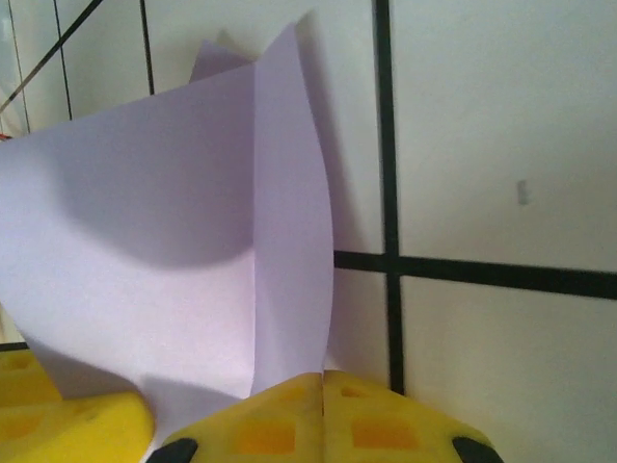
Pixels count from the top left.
<question>The plane at 177,249 from the surface at 212,85, distance? I need it in cm.</question>
<answer>4.1cm</answer>
<question>Is the surface at 213,335 more in the foreground than the surface at 503,184?</question>
<answer>no</answer>
<question>What's the distance between the surface at 108,107 and the surface at 213,335? I need it in cm.</question>
<answer>12.4cm</answer>
<question>Estimate the distance between the camera and the plane at 177,249. I need it in cm.</question>
<answer>10.5cm</answer>
<question>Of the surface at 108,107 and the surface at 287,75, which one is farther from the camera?</question>
<answer>the surface at 108,107</answer>
